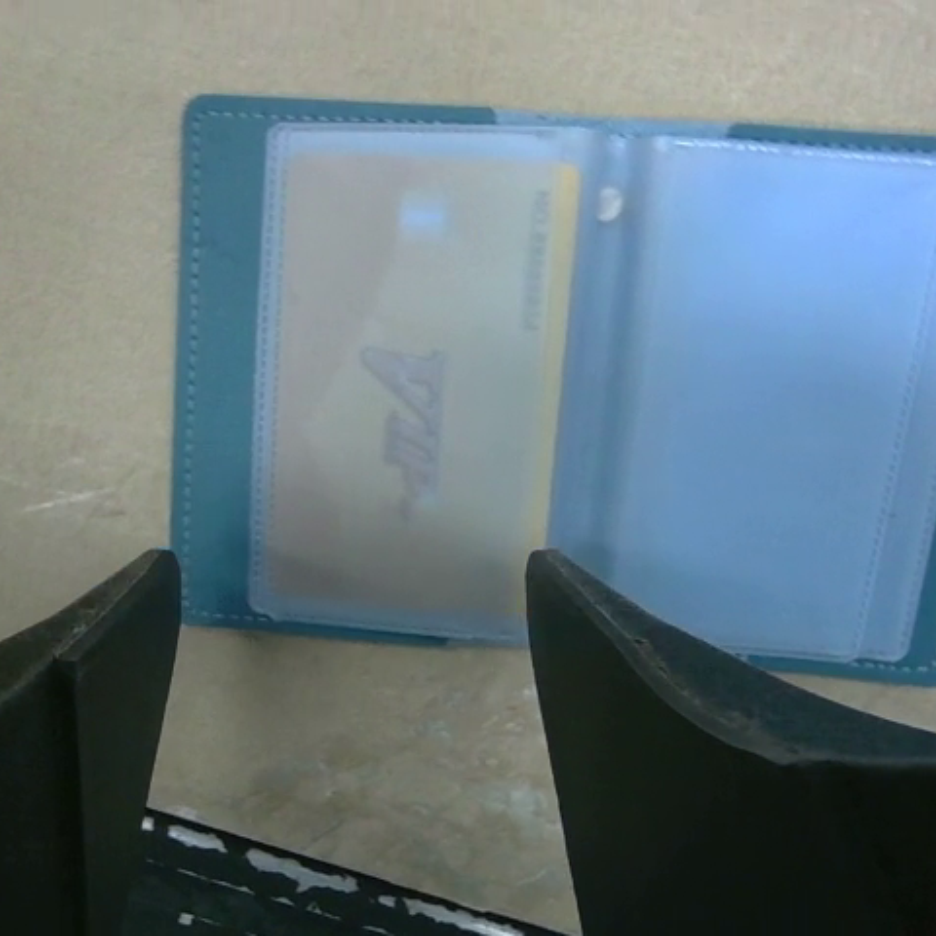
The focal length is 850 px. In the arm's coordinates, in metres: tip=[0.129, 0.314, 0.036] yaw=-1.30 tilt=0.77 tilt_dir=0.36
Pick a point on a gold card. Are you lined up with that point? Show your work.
Gold card: at (422, 244)
Where the gripper would land if lowered straight down: (362, 544)
Error right in the picture ≈ 0.011 m
Error up in the picture ≈ 0.059 m
Picture right, in the arm's axes = (cos(yaw), sin(yaw)) = (cos(-1.30), sin(-1.30)) = (0.267, -0.964)
Picture up, in the arm's axes = (-sin(yaw), cos(yaw)) = (0.964, 0.267)
Move = error right × picture right + error up × picture up = 0.011 × (0.267, -0.964) + 0.059 × (0.964, 0.267) = (0.060, 0.005) m
Goal = tip + move = (0.129, 0.314) + (0.060, 0.005) = (0.189, 0.319) m
Length of the move = √(0.060² + 0.005²) = 0.060 m
Lined up (within 0.02 m)? 0.060 ≥ 0.02, so no
